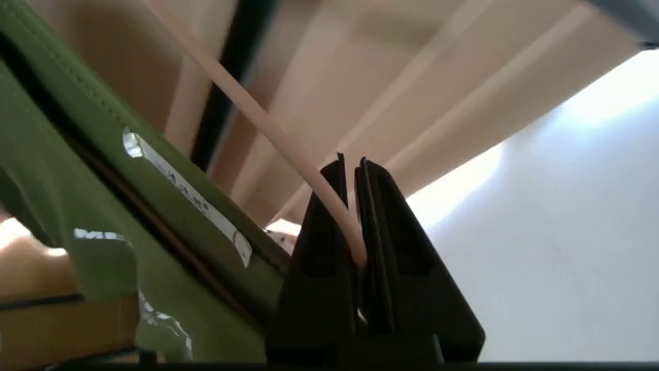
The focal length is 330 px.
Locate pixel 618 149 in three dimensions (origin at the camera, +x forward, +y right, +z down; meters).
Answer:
(0.732, 0.636, -0.087)

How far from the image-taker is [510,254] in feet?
3.04

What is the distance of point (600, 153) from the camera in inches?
29.80

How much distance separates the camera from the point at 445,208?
108.1 cm

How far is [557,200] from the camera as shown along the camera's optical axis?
0.83 metres

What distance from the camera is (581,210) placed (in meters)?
0.79

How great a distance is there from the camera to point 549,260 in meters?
0.85

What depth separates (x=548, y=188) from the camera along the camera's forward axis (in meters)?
0.85

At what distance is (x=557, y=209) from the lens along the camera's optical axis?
832 millimetres

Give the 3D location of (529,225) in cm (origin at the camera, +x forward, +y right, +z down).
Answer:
(88.4, 53.2, 9.4)

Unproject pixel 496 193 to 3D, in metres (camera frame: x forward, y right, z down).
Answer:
(0.949, 0.477, 0.011)

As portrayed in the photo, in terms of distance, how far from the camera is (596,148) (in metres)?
0.76
